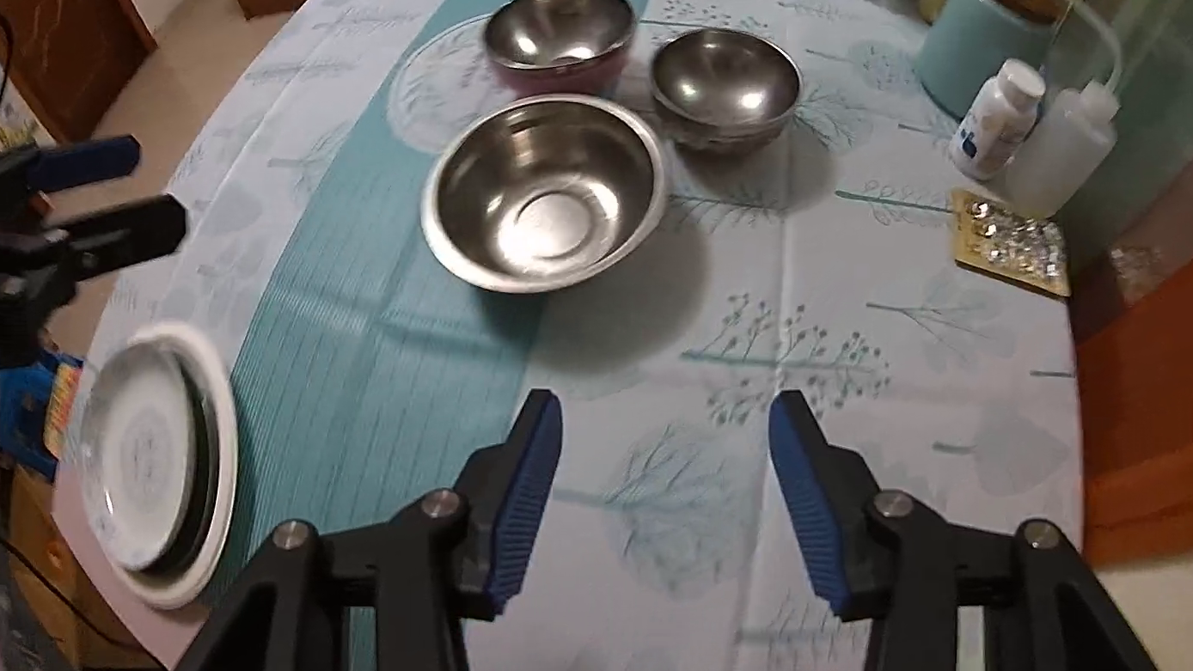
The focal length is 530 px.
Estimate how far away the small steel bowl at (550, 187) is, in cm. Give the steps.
Real span ≈ 15.3 cm
Opposite edges: (430, 246), (657, 141)
Apparent span = √((657 − 430)² + (246 − 141)²) = 250 px
Distance = focal length × real span ÷ apparent span = 530 × 15.3 ÷ 250 = 32.4 cm
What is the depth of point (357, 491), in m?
0.256
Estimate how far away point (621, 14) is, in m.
0.377
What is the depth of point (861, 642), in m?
0.222
